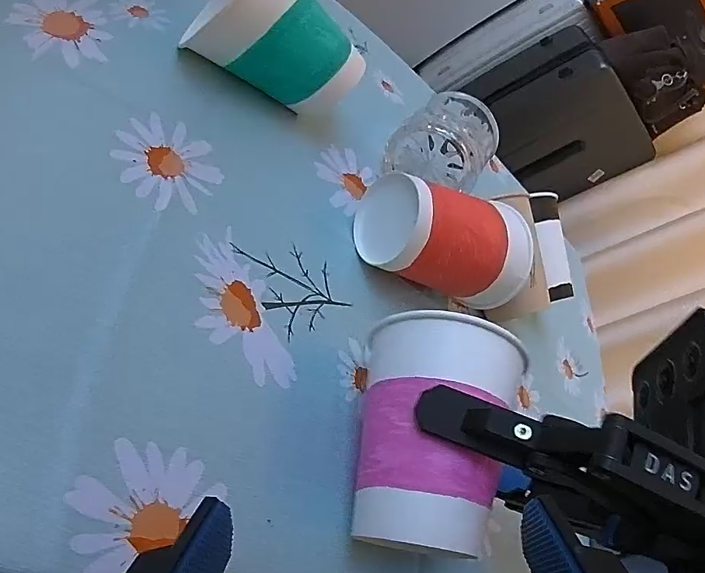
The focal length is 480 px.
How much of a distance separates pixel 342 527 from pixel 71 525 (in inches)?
4.50

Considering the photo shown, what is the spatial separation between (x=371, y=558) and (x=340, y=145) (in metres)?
0.248

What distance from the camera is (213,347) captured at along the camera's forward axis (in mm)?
182

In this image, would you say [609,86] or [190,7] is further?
[609,86]

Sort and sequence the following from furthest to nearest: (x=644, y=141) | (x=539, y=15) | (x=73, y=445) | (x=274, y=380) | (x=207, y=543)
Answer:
1. (x=539, y=15)
2. (x=644, y=141)
3. (x=274, y=380)
4. (x=73, y=445)
5. (x=207, y=543)

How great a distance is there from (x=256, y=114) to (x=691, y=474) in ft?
0.885

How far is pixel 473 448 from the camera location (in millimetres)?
160

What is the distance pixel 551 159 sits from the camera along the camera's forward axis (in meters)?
1.211

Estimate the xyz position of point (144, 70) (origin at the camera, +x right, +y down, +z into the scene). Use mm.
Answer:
(-106, -116, 215)

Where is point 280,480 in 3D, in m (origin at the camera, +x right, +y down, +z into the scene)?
(-0.029, 0.075, 0.175)

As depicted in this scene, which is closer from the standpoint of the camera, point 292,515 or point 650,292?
point 292,515

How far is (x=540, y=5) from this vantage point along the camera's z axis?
4.078 feet

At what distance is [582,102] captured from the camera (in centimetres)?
106.1

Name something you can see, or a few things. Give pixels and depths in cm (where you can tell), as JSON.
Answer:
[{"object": "clear glass jar", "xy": [441, 138]}, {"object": "red-banded cup", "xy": [447, 242], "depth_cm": 25.0}, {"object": "pink band", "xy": [421, 441]}, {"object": "green-banded cup", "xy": [277, 43], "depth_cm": 22.7}]

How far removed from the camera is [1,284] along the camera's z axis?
13.0 centimetres

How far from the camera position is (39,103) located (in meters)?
0.164

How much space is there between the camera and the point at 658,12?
3.236ft

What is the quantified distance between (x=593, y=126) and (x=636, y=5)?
16.57 inches
